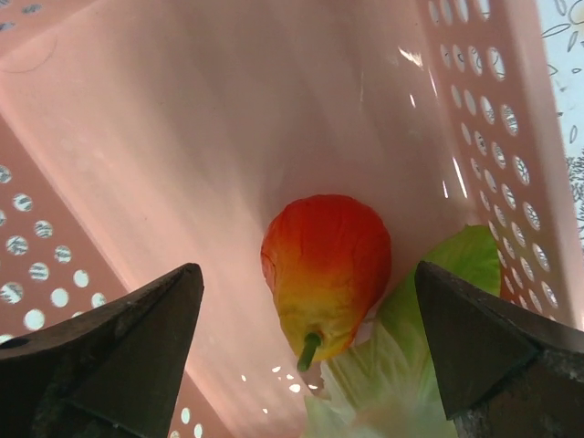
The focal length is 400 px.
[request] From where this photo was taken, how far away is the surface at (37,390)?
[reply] approx. 63 mm
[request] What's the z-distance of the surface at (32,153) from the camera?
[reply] approx. 198 mm
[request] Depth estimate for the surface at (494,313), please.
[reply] approx. 89 mm
